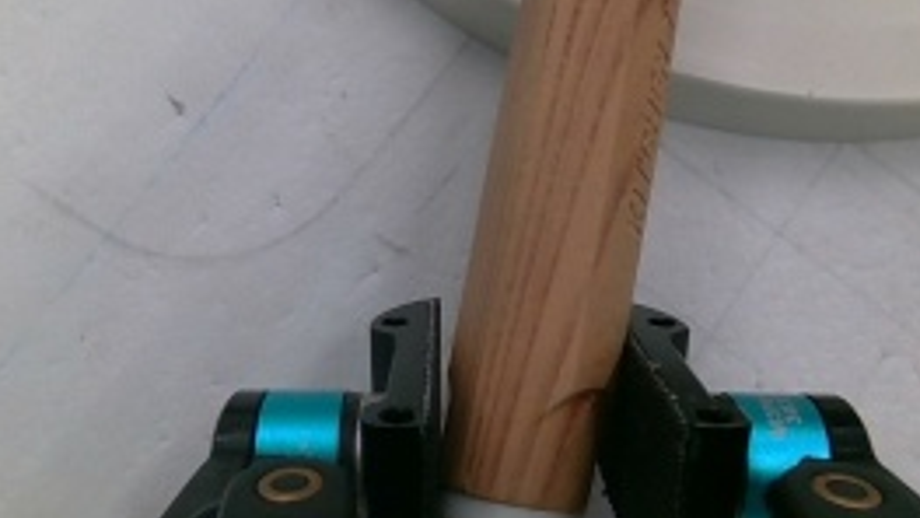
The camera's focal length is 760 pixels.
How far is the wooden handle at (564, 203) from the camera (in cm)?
7.7
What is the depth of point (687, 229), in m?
0.116
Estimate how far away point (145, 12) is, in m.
0.116
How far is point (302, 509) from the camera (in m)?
0.064
